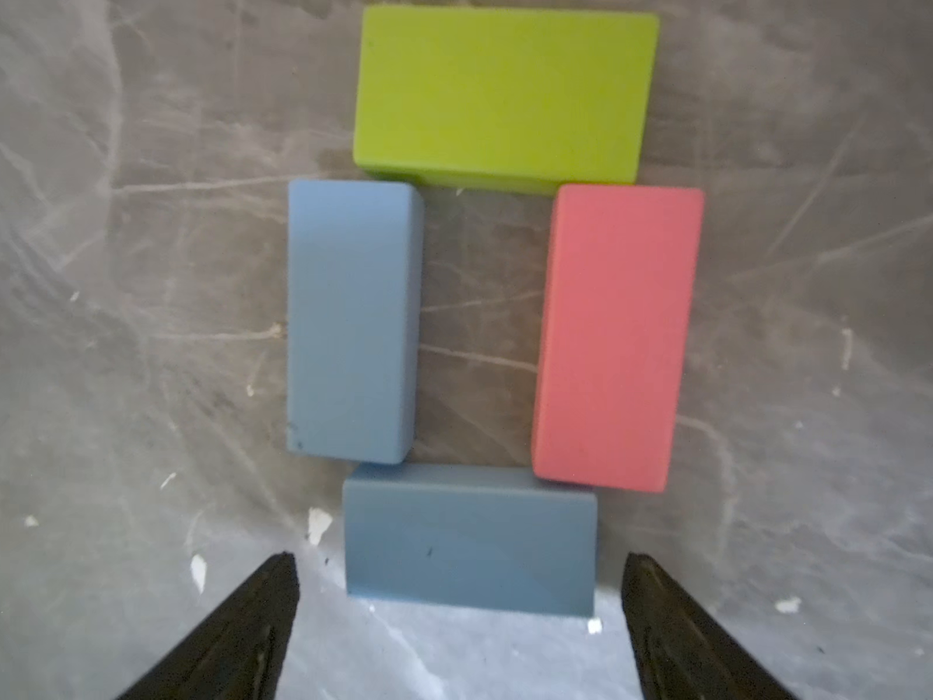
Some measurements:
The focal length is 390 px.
Before approaching the sky blue side block at (355, 224), the arm must first move 22 millimetres to the left and 73 millimetres up.
To line up with the pink block at (623, 246), the gripper must shift right.
The sideways correction needed to align the end effector with the green block at (503, 98) is 10 millimetres to the right.
The approach-axis offset between the TCP and the green block at (503, 98) is 30 millimetres.
